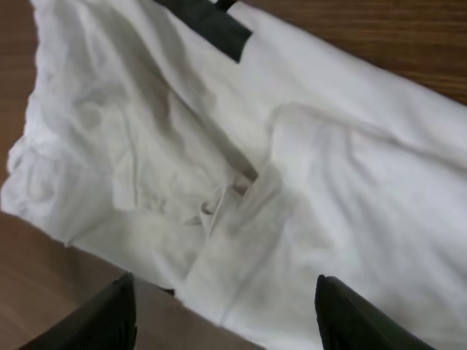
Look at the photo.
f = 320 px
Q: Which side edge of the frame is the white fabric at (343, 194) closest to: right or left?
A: Right
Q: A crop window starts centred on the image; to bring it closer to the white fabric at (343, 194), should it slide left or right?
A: Right
